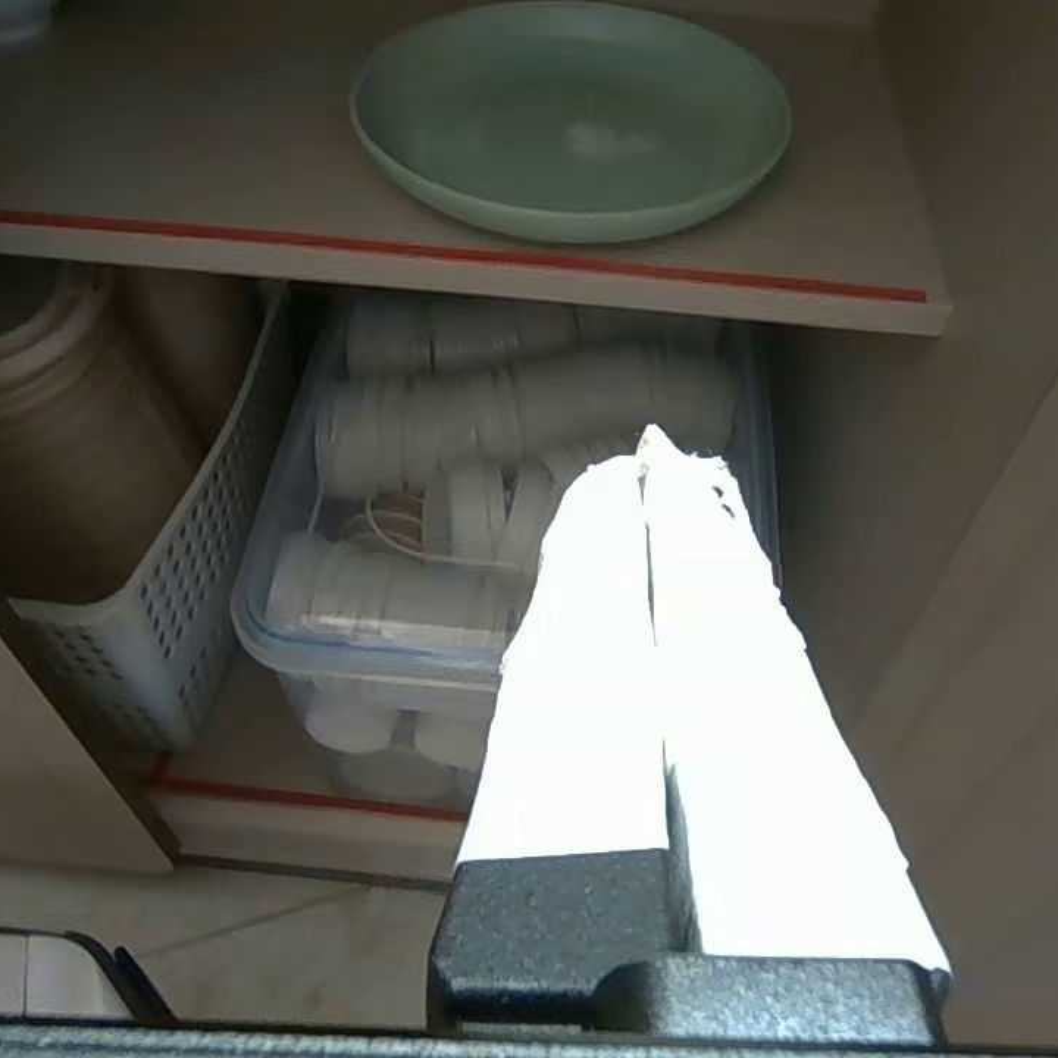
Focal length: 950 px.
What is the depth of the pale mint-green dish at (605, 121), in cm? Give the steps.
Real size ≈ 19.9 cm
Edges: (353, 121), (789, 121)
Size in pixels = 789 - 353 = 436 px
Depth = focal length * real size / size in pixels = 950 * 19.9 / 436 = 43.4 cm
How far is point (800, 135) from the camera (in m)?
0.464
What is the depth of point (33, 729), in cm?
49.2
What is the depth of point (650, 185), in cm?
43.0
